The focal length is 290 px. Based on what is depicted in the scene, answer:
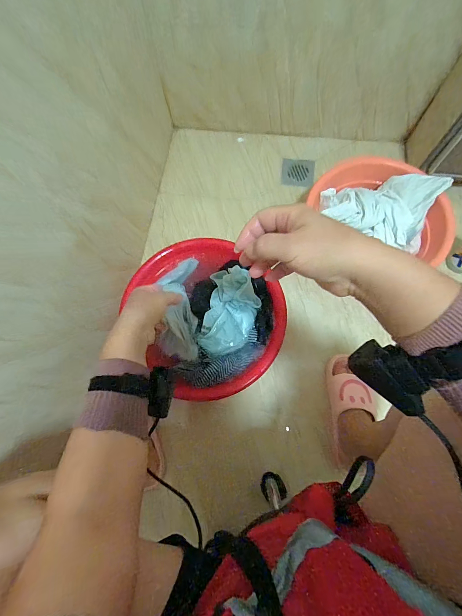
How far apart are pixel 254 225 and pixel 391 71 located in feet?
2.483

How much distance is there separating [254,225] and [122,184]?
1.723ft

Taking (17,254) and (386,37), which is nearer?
(17,254)

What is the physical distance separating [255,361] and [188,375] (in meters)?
0.149

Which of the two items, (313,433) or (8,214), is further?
(313,433)

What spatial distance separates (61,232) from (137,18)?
21.68 inches

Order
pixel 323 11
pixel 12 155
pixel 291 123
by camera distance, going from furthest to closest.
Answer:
1. pixel 291 123
2. pixel 323 11
3. pixel 12 155

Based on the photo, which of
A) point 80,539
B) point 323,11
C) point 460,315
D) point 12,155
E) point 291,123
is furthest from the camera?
point 291,123

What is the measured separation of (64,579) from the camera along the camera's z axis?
0.258 meters

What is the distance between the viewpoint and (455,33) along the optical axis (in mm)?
647

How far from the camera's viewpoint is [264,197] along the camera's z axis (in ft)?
2.840

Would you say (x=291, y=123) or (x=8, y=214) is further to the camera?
(x=291, y=123)

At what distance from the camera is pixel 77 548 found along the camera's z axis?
275mm

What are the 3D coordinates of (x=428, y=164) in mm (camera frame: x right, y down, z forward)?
(517, -375, 766)

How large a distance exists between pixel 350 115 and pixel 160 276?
28.29 inches

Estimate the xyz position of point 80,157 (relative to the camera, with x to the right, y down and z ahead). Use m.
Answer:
(-0.271, -0.270, 0.527)

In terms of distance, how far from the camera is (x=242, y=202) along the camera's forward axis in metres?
0.867

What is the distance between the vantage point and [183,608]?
28.1cm

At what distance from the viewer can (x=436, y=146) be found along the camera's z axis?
2.392 feet

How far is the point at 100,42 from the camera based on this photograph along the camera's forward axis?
1.793 ft

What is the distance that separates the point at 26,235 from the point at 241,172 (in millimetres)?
639

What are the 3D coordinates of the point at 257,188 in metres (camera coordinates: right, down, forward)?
(0.078, -0.355, 0.871)

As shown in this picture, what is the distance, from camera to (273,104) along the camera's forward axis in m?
0.847
